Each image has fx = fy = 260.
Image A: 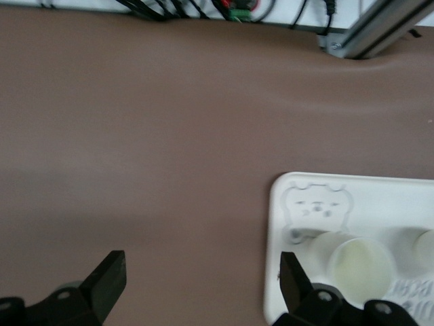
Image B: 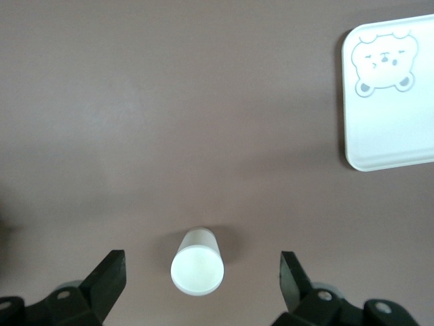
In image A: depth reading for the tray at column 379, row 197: 383 millimetres
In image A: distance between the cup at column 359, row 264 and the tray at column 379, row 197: 114 millimetres
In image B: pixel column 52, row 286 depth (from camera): 468 millimetres
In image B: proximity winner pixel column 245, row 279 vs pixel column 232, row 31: Pixel column 232, row 31
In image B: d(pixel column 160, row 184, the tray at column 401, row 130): 402 millimetres
